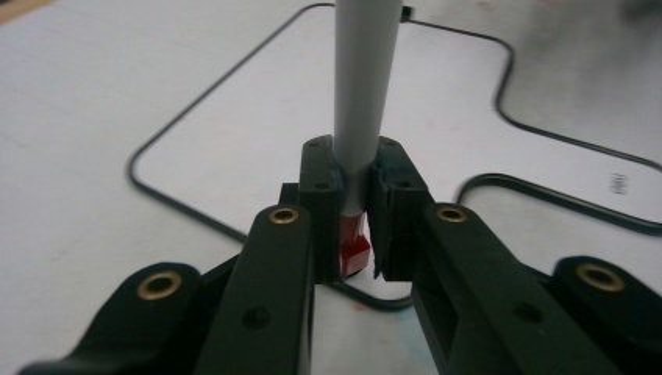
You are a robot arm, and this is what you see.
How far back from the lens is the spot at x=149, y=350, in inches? 1.9 in
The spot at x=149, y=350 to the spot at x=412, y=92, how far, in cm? 18.8 cm
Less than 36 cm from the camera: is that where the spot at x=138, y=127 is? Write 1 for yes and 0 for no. 1
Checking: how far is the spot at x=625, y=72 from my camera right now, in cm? 21.2 cm
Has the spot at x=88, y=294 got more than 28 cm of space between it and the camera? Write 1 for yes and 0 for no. 0
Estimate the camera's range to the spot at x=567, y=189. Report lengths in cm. 15.4 cm
